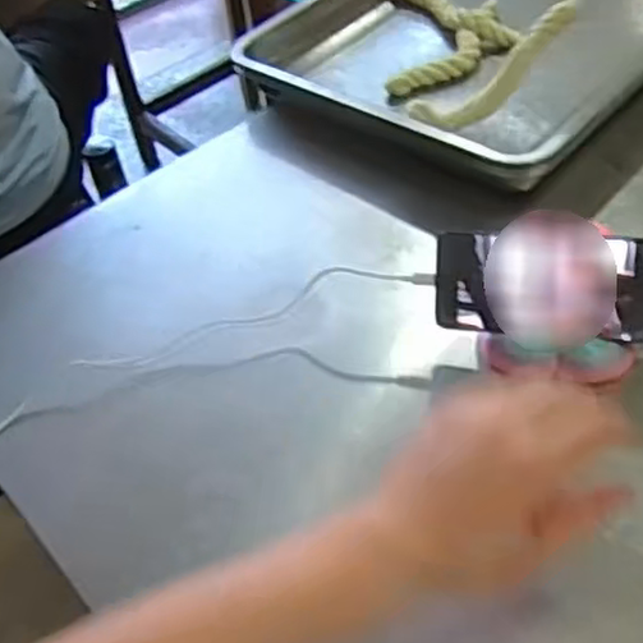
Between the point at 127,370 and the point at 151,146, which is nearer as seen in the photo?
the point at 127,370

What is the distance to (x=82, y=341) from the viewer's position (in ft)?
2.39

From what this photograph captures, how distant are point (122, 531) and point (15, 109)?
0.59 metres

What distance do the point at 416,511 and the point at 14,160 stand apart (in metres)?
0.81

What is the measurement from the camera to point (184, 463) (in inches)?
27.11

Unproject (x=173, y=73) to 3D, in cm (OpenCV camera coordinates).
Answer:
(-45.7, -76.5, 262.8)

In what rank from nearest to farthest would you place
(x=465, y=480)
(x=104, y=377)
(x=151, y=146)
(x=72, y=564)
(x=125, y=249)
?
(x=465, y=480), (x=72, y=564), (x=104, y=377), (x=125, y=249), (x=151, y=146)

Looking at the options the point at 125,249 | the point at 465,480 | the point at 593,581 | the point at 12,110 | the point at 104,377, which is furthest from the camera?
the point at 12,110

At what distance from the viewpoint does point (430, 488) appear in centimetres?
44.0

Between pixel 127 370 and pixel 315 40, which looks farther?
pixel 315 40

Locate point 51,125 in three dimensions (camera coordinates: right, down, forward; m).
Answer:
(-0.347, -0.253, 1.110)

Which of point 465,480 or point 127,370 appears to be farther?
point 127,370

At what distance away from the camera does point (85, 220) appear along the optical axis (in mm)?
864

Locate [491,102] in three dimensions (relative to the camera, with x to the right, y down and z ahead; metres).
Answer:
(0.166, -0.213, 0.821)

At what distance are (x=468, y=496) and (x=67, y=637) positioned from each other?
196 mm

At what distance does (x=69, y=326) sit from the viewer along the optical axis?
74.0 cm

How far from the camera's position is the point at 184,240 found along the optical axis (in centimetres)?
81.9

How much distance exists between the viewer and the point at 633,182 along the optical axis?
2.644ft

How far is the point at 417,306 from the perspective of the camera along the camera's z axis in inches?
29.68

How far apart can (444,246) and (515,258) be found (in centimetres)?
5.5

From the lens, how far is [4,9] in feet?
5.10

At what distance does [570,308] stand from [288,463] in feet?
0.83

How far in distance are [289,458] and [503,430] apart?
0.29 metres
